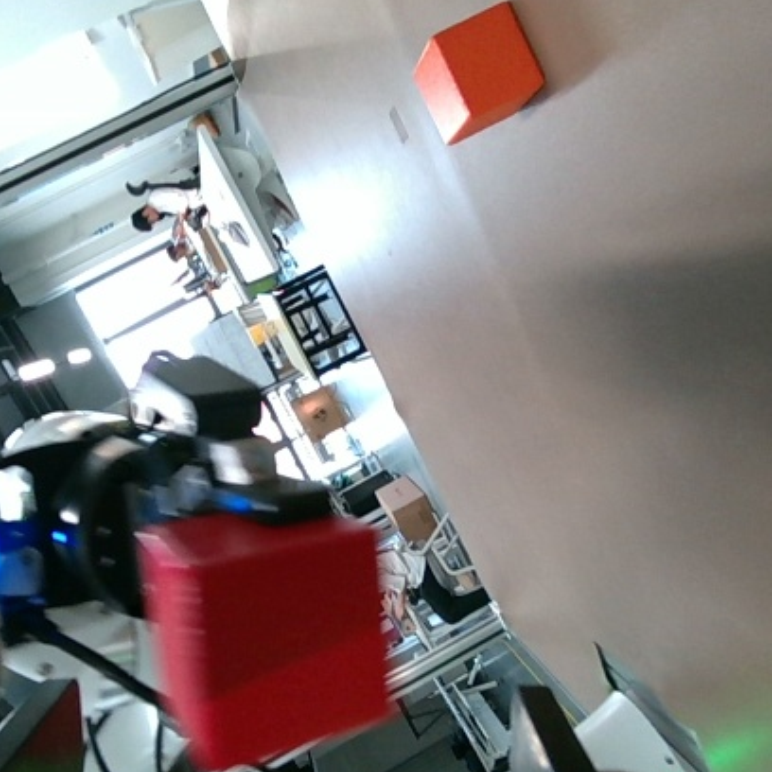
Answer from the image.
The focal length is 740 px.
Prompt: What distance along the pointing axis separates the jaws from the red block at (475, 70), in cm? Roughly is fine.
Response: 27 cm.

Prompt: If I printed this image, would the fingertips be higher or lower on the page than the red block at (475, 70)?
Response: Lower.

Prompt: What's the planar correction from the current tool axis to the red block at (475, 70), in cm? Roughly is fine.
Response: 8 cm right, 23 cm up.

